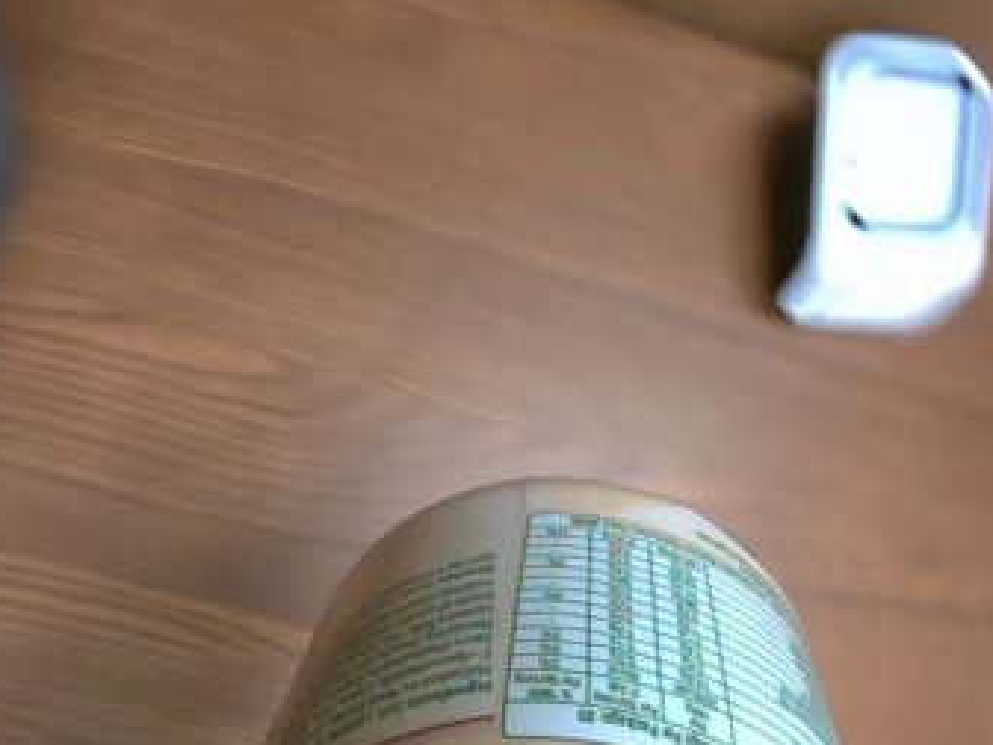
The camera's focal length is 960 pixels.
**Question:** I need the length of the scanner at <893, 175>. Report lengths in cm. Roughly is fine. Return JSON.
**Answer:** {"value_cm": 15}

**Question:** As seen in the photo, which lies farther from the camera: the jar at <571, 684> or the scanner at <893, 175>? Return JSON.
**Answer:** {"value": "scanner"}

